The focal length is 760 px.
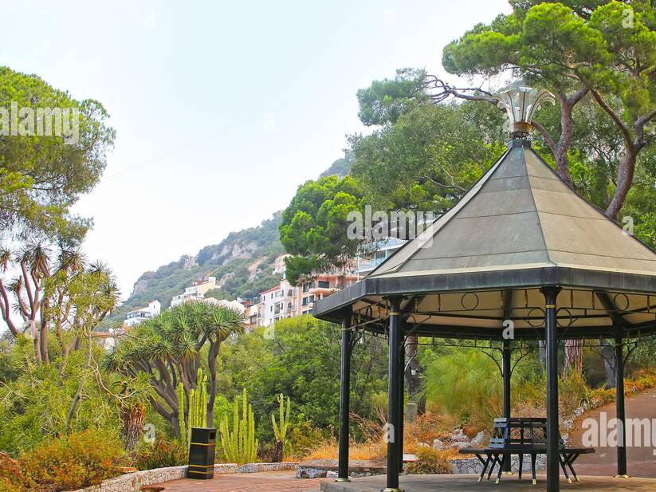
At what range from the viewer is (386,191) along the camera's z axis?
29.4 metres

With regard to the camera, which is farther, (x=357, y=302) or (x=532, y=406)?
(x=532, y=406)

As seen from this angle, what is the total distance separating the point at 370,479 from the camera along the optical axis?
1113cm

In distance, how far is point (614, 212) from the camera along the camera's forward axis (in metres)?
22.7

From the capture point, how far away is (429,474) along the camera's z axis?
1337 centimetres

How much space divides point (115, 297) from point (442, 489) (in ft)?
50.7

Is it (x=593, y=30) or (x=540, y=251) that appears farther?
(x=593, y=30)

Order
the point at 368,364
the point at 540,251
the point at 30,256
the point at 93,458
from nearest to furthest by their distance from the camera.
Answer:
the point at 540,251, the point at 93,458, the point at 30,256, the point at 368,364

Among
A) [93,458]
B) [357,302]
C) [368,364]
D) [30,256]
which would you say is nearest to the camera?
[357,302]

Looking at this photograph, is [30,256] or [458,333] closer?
[458,333]

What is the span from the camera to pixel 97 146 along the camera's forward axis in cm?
2645

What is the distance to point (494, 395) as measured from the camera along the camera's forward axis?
21227 mm

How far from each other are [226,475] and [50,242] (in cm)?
1271

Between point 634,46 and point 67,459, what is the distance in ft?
58.8

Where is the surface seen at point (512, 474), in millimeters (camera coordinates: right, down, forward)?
(3177, 3931, 12724)

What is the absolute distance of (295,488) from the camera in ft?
38.5

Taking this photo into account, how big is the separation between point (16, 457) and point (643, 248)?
14656 millimetres

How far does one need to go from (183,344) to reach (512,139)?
18.7 m

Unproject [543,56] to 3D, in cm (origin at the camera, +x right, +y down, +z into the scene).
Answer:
(625, -550, 2168)

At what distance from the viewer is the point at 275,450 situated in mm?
23019

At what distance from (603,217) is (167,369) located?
21164 mm

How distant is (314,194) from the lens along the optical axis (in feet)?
123

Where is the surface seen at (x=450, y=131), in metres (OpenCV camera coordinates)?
(4.61, -4.29, 28.19)
